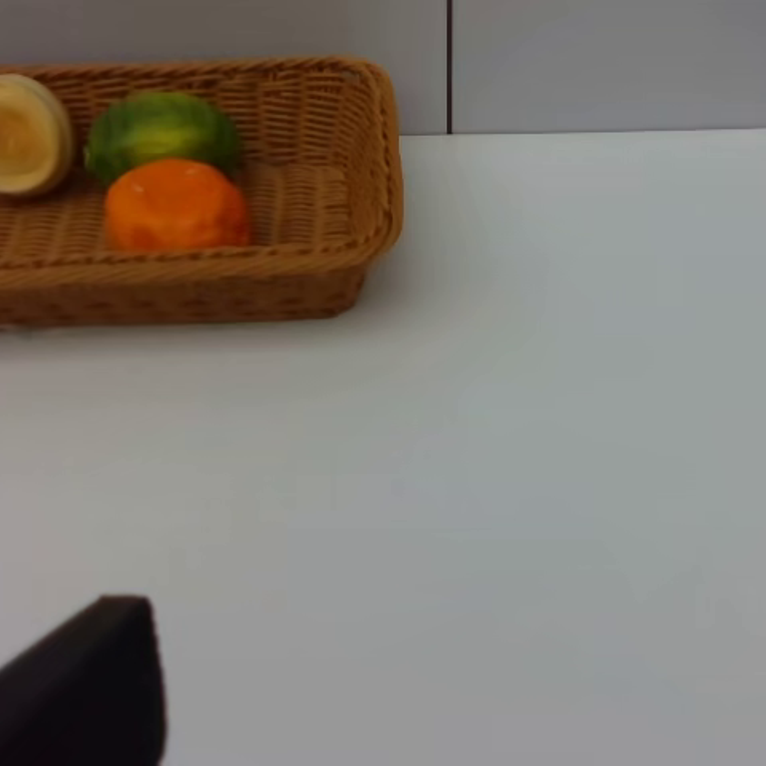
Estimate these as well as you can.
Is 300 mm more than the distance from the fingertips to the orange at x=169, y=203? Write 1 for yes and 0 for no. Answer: 0
